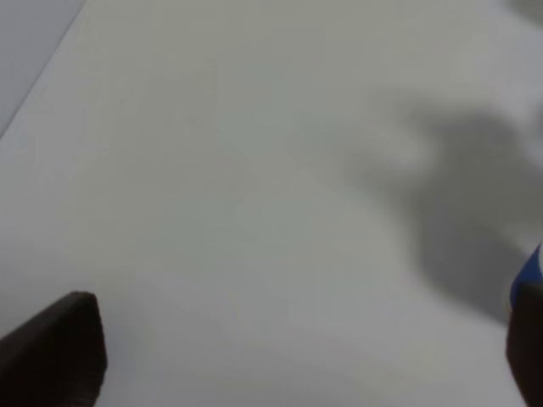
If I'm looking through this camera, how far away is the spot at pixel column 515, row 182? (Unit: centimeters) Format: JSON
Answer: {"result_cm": 44.1}
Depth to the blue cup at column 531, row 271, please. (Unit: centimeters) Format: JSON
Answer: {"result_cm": 33.0}
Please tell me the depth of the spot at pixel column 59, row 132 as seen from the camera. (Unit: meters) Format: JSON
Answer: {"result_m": 0.452}
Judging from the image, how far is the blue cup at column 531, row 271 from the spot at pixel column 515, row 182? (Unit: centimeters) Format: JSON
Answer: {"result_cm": 13.3}
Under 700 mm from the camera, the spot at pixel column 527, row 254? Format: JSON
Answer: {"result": true}
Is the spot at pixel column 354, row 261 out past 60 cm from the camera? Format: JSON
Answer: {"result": false}
